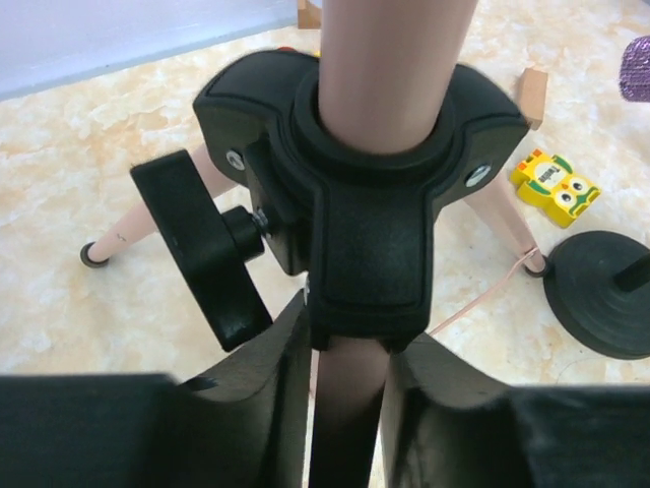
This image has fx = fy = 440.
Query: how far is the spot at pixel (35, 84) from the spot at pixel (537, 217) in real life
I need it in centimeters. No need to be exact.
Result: approx. 50 cm
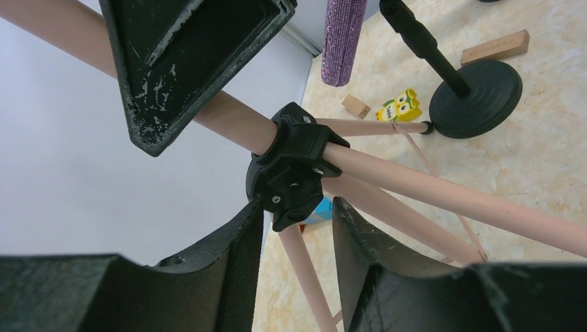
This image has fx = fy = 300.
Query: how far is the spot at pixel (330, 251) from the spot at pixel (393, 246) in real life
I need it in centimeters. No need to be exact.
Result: approx. 40 cm
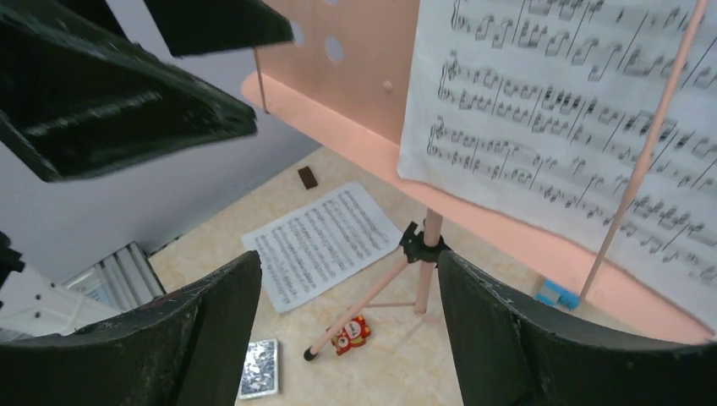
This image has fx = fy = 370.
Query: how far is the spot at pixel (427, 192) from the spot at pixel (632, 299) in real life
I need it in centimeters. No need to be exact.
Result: approx. 14 cm
